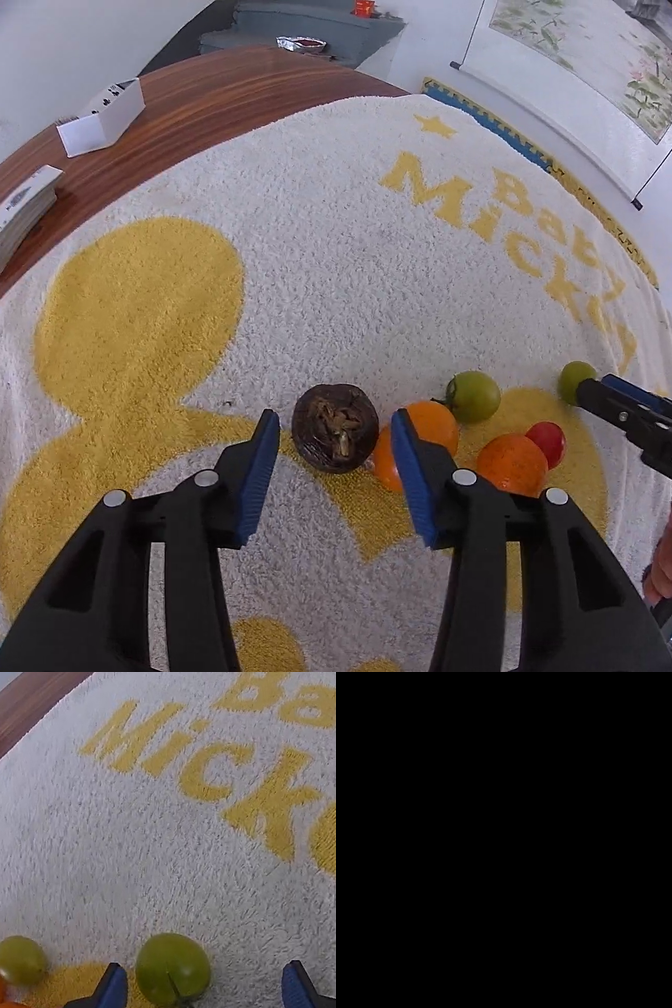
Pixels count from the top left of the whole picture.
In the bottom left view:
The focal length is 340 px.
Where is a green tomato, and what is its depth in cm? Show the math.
Pixel: (173, 971)
Opposite edges: (134, 969), (211, 972)
Apparent span = √((211 - 134)² + (972 - 969)²) = 77 px
True span ≈ 2.9 cm
Distance = focal length × true span / apparent span = 340 × 2.9 / 77 = 12.8 cm
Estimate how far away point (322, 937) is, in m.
0.127
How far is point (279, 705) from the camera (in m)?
0.198
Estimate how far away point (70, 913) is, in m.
0.178
